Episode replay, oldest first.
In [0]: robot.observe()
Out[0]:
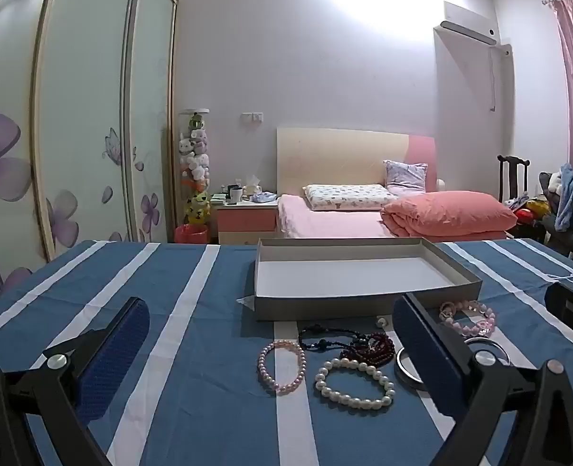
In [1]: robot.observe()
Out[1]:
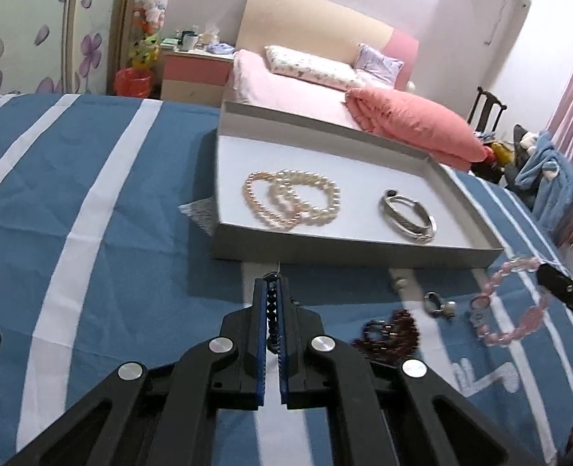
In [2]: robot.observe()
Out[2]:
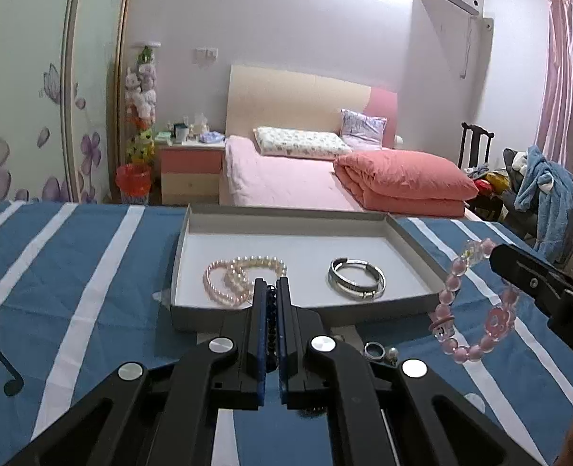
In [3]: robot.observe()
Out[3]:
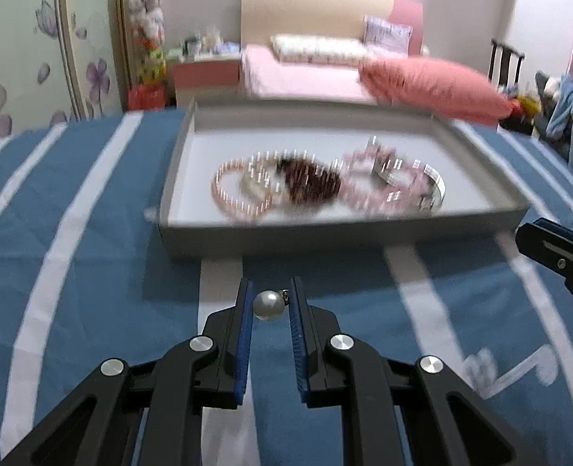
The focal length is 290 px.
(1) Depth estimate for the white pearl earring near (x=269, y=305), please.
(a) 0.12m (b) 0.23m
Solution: a
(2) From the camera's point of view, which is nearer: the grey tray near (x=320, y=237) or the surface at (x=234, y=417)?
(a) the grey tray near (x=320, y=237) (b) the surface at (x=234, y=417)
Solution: b
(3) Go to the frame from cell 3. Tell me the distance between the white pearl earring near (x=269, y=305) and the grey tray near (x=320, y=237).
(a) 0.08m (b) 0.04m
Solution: a
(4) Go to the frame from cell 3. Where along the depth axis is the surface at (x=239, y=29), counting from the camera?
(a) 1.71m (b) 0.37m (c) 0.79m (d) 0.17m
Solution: a
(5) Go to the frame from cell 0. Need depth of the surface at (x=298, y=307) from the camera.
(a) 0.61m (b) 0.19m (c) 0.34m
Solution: c
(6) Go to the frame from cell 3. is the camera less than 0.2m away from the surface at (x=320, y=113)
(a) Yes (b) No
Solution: b
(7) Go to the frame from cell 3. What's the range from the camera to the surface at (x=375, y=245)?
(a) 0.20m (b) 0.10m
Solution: a
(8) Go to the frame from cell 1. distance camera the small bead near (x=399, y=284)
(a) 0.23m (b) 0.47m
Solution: a
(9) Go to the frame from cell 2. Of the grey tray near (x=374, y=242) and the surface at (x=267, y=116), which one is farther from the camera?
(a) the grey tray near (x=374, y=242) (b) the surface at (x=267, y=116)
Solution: b
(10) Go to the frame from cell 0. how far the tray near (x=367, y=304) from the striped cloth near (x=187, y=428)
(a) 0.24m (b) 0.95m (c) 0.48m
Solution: a
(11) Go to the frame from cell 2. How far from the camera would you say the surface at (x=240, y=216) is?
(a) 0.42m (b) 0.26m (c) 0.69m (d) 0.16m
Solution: a
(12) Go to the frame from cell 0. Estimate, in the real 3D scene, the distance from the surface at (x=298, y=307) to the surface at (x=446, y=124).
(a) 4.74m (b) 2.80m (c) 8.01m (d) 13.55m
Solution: b
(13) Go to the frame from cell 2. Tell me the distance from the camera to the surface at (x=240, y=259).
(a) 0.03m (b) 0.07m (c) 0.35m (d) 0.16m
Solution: c
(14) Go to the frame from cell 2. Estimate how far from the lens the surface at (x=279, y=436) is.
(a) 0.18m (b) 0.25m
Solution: a
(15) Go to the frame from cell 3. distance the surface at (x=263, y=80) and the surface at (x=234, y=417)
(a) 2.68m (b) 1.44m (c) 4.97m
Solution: b
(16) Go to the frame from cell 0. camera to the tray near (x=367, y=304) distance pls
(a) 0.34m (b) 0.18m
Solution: a
